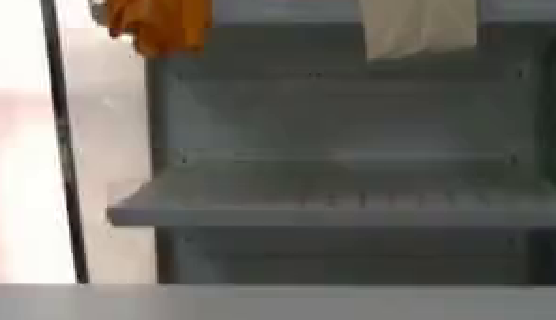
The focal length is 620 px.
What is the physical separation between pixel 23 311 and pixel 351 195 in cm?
74.4

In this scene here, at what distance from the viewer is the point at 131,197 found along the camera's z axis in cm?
127.4

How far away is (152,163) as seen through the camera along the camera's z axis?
1560 mm

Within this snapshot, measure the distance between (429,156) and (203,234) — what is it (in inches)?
23.27

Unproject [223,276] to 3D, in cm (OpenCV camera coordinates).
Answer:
(-13.5, 29.4, 156.4)

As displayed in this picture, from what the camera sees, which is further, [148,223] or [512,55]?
[512,55]

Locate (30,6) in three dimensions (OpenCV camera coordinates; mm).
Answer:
(-663, -408, 1794)

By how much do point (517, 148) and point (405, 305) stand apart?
1.025 m

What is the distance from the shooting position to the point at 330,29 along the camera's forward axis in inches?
57.35

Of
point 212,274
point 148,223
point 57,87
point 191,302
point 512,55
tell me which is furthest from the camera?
point 212,274

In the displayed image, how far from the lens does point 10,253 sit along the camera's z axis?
6.401ft

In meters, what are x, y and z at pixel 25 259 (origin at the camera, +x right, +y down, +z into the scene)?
(-0.771, 0.308, 1.945)

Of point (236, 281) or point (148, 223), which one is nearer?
point (148, 223)

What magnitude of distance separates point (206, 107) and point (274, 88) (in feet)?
0.555

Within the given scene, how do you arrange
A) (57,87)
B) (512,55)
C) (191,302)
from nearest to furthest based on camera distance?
(191,302) < (57,87) < (512,55)

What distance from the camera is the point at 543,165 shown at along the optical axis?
4.617 feet

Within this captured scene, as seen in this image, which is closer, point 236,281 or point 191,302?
point 191,302

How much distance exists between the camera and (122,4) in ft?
3.710

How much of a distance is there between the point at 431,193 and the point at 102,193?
101.8cm

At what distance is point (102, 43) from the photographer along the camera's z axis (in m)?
1.766

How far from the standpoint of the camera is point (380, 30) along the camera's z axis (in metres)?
1.080

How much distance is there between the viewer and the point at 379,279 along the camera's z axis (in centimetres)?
151.6

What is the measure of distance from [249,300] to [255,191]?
2.281ft
